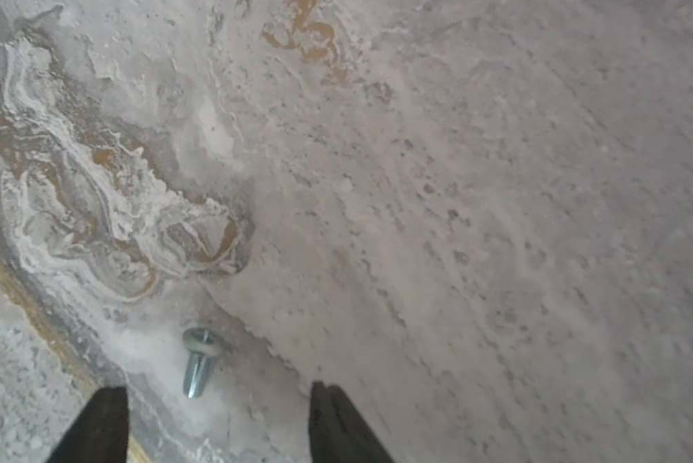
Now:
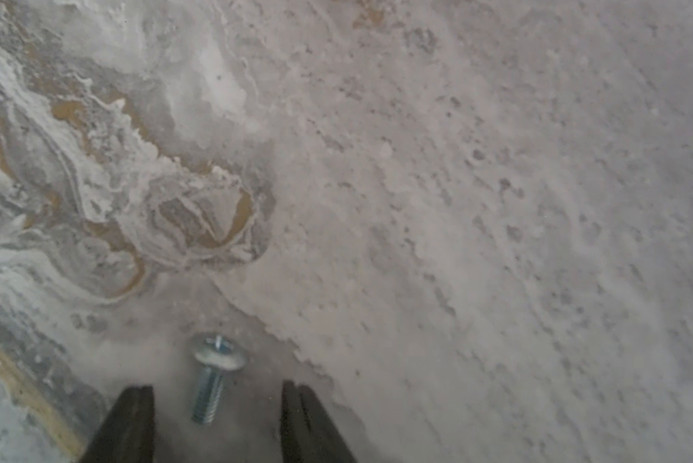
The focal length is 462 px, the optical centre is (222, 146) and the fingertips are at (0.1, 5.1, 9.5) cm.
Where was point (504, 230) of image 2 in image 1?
[451, 254]
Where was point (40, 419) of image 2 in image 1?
[80, 384]
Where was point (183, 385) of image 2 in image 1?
[181, 367]
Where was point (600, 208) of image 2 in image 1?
[546, 237]
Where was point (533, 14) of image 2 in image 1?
[482, 64]
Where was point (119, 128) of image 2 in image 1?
[139, 169]
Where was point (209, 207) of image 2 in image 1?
[204, 230]
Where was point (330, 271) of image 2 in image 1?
[298, 284]
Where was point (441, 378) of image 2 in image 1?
[391, 379]
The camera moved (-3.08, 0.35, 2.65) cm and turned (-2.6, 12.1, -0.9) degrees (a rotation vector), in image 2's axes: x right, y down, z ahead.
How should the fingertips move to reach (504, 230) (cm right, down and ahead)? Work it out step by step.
In image 1: (451, 254)
Lens distortion: small
Corrected for the turn = (451, 254) rotated by (2.6, -12.1, 0.9) degrees = (337, 227)
Parallax in x = 337 − 504 = -167 px
Pixels from centre = 337 − 222 = 115 px
Depth = (focal length × move right − pixels from centre × move ahead) ÷ parallax = (462 × (-3.08) − 115 × 2.65) ÷ (-167) = (-1422.96 − 304.75) ÷ (-167) = -1727.71 ÷ (-167) = 10.3 cm
Right of the camera = (x − centre x) × depth ÷ focal length = (504 − 222) × 10.3 ÷ 462 = 6.3 cm
Down from the camera = (y − centre y) × depth ÷ focal length = (230 − 146) × 10.3 ÷ 462 = 1.9 cm
Offset = (right, down, depth) − fingertips = (6.3, 1.9, 10.3) − (0.1, 5.1, 9.5) = (6.2, -3.2, 0.8) cm
Between the fingers? no
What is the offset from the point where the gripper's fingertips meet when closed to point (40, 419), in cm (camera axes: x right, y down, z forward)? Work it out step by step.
In image 1: (80, 384)
Lens distortion: small
Corrected for the turn = (80, 384) rotated by (2.6, -12.1, 0.9) degrees = (-35, 376)
Parallax in x = -35 − 40 = -75 px
Pixels from centre = -35 − 222 = -257 px
Depth = (focal length × move right − pixels from centre × move ahead) ÷ parallax = (462 × (-3.08) − (-257) × 2.65) ÷ (-75) = (-1422.96 − (-681.05)) ÷ (-75) = -741.91 ÷ (-75) = 9.9 cm
Right of the camera ≈ -3.9 cm
Down from the camera ≈ 5.4 cm
Offset = (right, down, depth) − fingertips = (-3.9, 5.4, 9.9) − (0.1, 5.1, 9.5) = (-4.0, 0.3, 0.4) cm
Between the fingers? maybe
